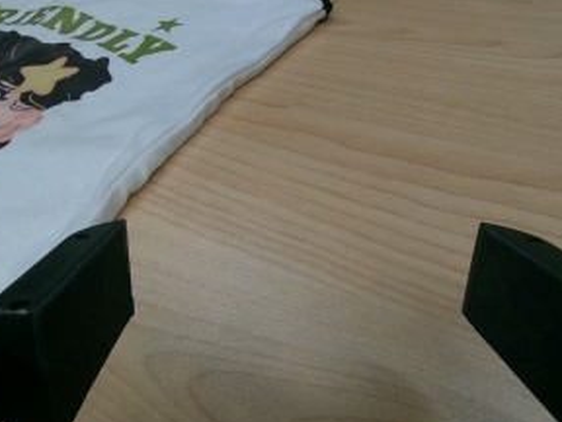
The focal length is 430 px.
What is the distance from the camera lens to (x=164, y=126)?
18.3 cm

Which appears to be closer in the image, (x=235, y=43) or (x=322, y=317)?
(x=322, y=317)

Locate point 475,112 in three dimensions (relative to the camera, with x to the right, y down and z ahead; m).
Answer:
(0.087, -0.044, 0.194)

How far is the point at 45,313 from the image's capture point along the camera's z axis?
0.197 feet

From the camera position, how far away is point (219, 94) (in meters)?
0.20

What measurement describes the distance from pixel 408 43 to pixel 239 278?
17.4 cm

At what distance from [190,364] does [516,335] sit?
0.08m

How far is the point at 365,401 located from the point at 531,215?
0.09 m

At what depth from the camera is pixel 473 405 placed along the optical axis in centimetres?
11.1

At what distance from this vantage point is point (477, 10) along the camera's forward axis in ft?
0.86

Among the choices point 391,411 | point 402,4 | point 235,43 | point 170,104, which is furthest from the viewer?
point 402,4

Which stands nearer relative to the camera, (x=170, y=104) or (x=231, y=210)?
(x=231, y=210)

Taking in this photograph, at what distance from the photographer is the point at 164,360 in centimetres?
12.0

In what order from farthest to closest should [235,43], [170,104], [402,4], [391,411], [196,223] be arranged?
[402,4], [235,43], [170,104], [196,223], [391,411]

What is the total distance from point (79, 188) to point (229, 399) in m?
0.10

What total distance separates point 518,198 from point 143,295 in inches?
5.39

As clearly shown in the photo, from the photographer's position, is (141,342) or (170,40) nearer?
(141,342)

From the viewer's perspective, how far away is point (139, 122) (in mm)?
189

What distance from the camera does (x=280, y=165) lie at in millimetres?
175

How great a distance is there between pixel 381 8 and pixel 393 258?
0.631 ft

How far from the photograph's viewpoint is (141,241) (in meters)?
0.15

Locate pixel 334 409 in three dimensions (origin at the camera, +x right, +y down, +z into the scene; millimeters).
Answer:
(14, 52, 111)

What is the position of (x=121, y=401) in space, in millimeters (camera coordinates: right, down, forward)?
(-43, 52, 113)
